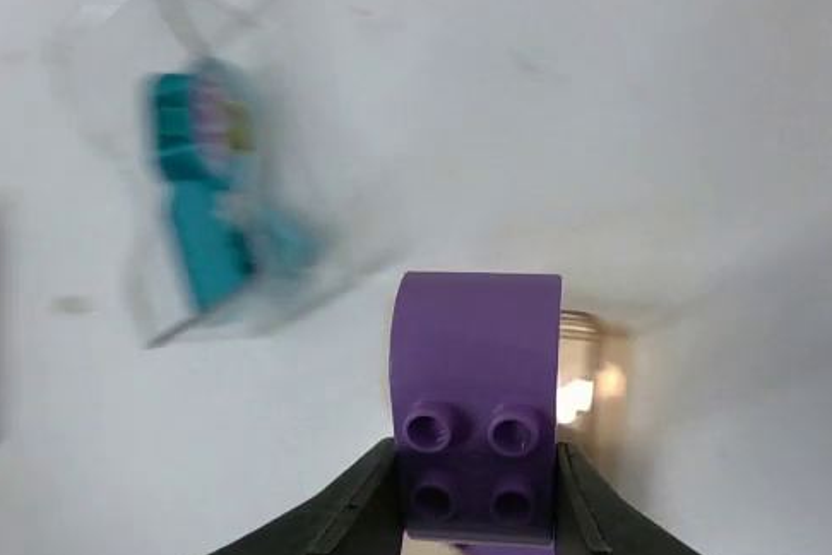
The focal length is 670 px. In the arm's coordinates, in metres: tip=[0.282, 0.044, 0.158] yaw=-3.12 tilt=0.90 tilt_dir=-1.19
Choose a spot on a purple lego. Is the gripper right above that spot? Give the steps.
Purple lego: at (473, 333)
Where the gripper would land: (478, 456)
Gap right in the picture ≈ 0.008 m
Gap up in the picture ≈ 0.027 m
Picture right, in the arm's axes = (cos(yaw), sin(yaw)) = (cos(-3.12), sin(-3.12)) = (-1.000, -0.022)
Picture up, in the arm's axes = (-sin(yaw), cos(yaw)) = (0.022, -1.000)
Move = gap right * picture right + gap up * picture up = 0.008 * (-1.000, -0.022) + 0.027 * (0.022, -1.000) = (-0.007, -0.027) m
New position = tip + move = (0.282, 0.044) + (-0.007, -0.027) = (0.275, 0.017) m
Distance to move = sqrt((-0.007)^2 + (-0.027)^2) = 0.028 m
Lined up (within 0.02 m)? 0.028 >= 0.02, so no
